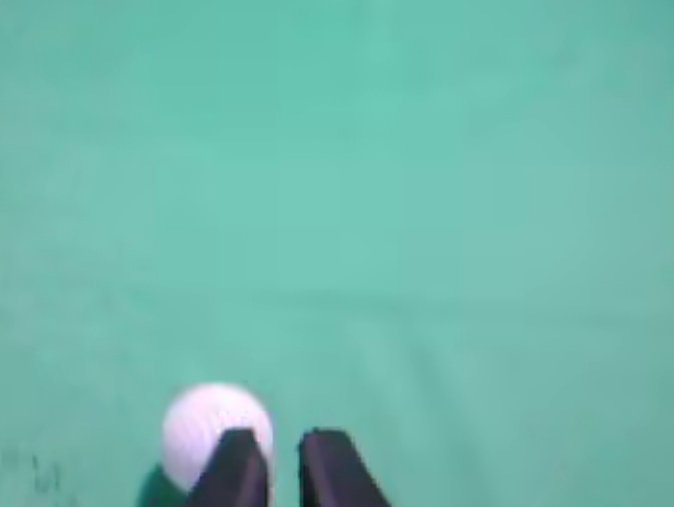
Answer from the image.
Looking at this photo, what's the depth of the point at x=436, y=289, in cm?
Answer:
39.2 centimetres
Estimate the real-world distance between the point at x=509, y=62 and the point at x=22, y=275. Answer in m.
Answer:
0.258 metres
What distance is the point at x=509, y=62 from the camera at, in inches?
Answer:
18.8 inches
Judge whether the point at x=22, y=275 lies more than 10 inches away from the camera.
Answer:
yep
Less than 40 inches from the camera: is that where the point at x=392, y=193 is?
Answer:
yep
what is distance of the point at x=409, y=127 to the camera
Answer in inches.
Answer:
17.8 inches
